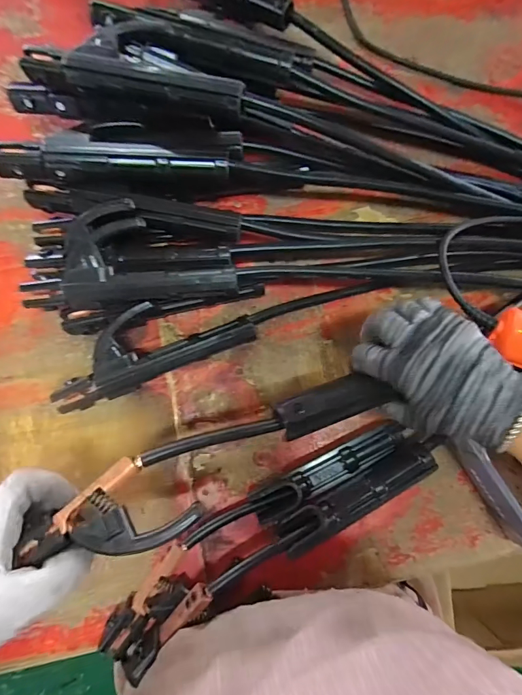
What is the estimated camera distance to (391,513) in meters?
0.370

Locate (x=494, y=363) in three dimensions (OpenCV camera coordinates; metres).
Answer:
(0.167, 0.011, 0.273)

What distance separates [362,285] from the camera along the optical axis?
0.413 meters

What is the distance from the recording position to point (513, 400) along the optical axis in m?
0.255

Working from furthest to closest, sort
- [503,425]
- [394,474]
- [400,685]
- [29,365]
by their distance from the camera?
[29,365] > [394,474] > [503,425] > [400,685]

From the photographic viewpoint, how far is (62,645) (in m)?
0.341

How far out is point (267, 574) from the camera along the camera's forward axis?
0.347 meters

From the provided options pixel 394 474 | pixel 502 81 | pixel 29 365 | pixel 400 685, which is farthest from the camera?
pixel 502 81

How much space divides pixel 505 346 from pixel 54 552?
0.380 metres

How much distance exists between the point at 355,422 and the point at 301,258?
183 mm

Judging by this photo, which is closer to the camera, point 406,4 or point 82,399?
point 82,399

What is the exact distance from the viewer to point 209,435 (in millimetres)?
279

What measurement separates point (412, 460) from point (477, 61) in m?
0.481

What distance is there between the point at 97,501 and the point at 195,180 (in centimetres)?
31.4

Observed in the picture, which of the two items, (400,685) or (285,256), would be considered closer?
(400,685)

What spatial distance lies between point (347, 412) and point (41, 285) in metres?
0.292

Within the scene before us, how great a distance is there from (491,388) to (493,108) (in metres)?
0.396

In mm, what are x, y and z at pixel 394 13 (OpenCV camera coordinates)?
(166, -416, 476)

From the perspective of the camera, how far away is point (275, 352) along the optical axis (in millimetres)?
397

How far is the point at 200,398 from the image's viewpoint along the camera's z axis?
1.262 feet

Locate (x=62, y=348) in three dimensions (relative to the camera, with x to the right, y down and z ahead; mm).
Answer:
(-200, 1, 385)

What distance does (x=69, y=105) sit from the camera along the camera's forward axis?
0.368 meters

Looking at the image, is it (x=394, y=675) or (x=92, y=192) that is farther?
(x=92, y=192)
